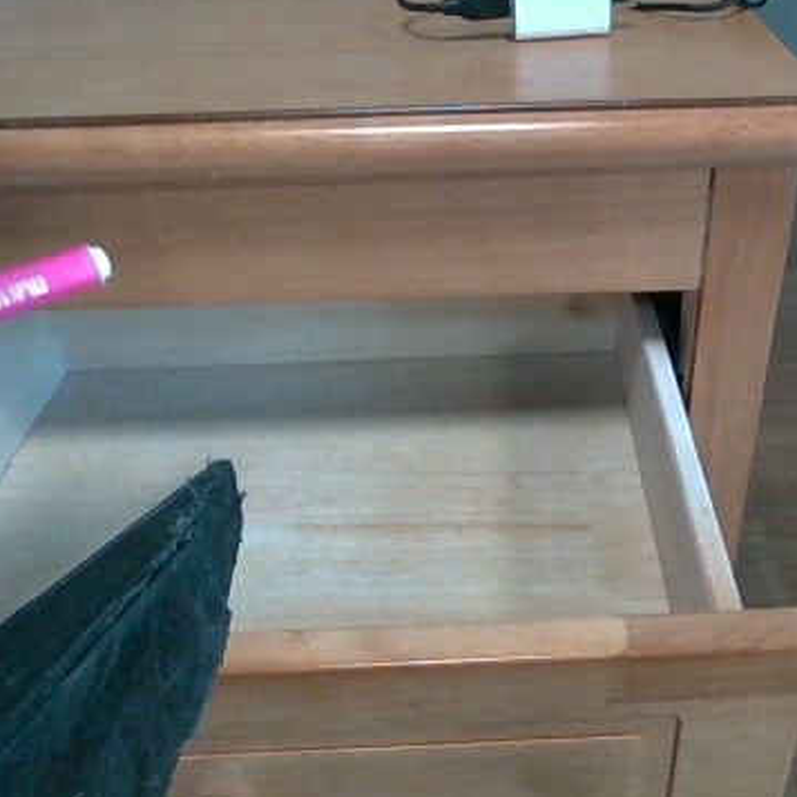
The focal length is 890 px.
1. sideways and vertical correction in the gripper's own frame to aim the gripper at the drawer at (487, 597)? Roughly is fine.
2 cm to the left, then 25 cm down
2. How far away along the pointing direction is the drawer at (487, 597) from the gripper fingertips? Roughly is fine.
around 20 cm
